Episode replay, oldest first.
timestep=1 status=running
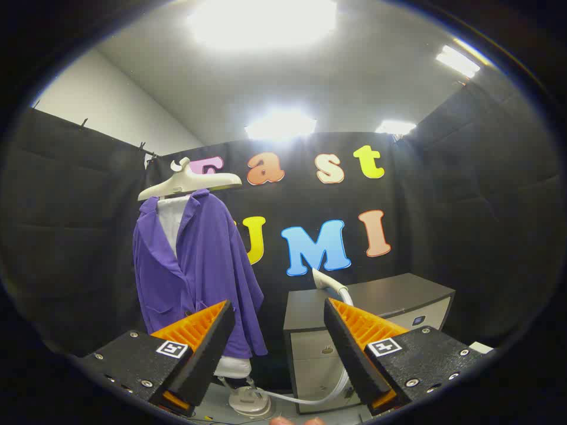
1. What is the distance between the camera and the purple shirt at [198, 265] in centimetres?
45 cm.
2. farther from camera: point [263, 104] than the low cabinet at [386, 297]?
Yep.
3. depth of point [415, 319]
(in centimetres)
35 cm.
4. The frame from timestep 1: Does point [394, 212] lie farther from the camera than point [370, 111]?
Nope.
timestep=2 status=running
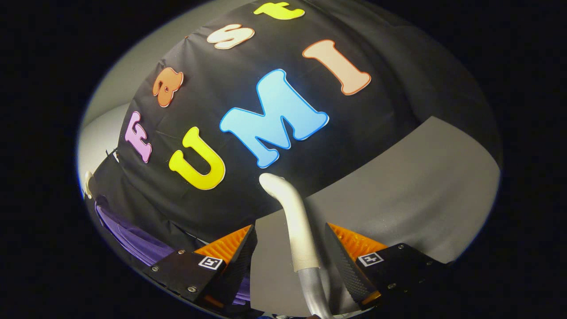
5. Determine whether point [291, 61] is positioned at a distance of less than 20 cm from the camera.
Nope.
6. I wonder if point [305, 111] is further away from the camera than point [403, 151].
Yep.
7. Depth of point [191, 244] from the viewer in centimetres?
68 cm.
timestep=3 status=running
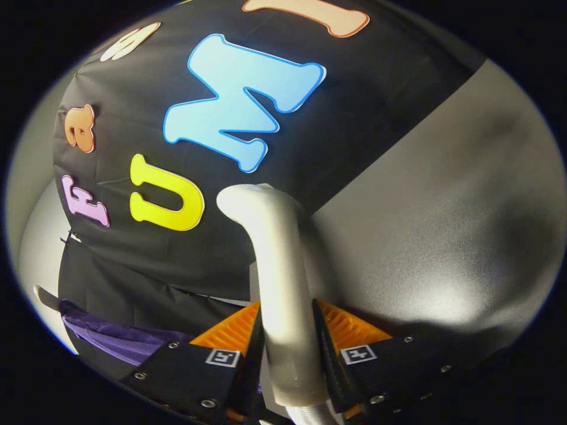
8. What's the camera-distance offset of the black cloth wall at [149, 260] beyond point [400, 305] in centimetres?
65 cm.
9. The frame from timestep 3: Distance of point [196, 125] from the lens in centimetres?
38 cm.
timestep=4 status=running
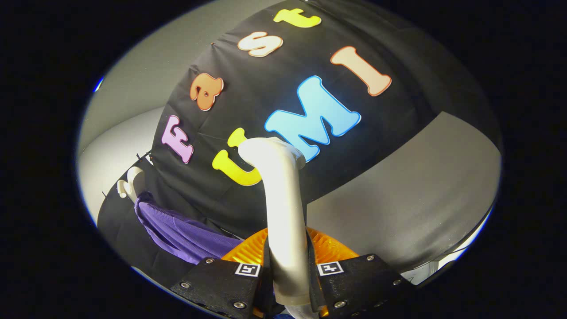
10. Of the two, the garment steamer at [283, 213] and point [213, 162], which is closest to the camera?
The garment steamer at [283, 213].
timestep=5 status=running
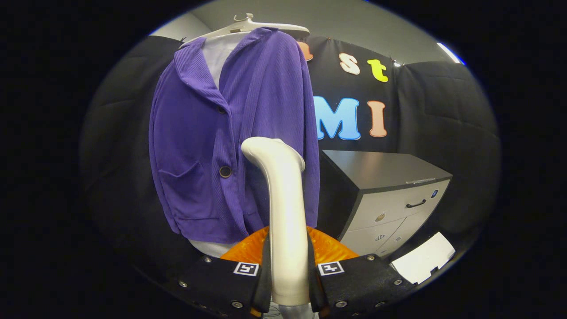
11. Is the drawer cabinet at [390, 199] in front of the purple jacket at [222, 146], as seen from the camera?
Nope.
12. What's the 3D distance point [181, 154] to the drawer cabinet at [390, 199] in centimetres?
49 cm.
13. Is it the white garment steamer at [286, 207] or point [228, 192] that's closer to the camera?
The white garment steamer at [286, 207].
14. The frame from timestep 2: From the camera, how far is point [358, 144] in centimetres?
54 cm.
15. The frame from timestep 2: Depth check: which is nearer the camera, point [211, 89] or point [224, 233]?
Point [211, 89].
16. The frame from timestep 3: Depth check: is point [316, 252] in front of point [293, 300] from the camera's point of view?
Nope.
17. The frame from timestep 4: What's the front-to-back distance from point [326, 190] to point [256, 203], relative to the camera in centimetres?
11 cm.
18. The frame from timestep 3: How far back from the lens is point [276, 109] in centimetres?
36 cm.
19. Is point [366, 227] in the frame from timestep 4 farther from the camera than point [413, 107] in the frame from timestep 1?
Nope.
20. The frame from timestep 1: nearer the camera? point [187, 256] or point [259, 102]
Point [187, 256].
